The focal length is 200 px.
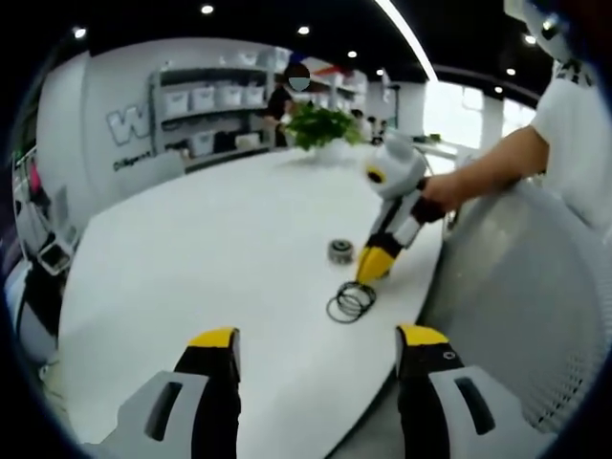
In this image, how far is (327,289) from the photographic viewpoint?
0.851 feet

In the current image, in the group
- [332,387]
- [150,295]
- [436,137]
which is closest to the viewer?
[332,387]

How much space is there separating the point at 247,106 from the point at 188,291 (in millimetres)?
2396

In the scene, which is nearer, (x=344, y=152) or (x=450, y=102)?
(x=344, y=152)

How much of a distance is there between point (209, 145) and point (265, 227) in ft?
7.351

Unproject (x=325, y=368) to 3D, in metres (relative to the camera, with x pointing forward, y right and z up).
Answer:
(0.166, 0.012, -0.129)

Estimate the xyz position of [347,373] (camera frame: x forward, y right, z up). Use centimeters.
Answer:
(16.0, 3.3, -13.2)

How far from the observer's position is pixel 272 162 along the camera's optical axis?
1.020 m

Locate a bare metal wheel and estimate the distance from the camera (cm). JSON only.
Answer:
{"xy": [340, 250], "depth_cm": 30.1}

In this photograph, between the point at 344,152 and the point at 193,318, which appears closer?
the point at 193,318

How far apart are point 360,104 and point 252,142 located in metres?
2.745

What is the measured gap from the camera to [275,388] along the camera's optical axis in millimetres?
146

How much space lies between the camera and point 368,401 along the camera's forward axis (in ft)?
0.436

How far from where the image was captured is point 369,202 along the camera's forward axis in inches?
20.20

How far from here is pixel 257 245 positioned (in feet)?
1.152

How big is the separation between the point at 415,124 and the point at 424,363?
5.398 meters

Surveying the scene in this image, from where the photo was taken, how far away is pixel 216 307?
228 millimetres

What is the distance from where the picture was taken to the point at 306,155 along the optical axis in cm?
117.7
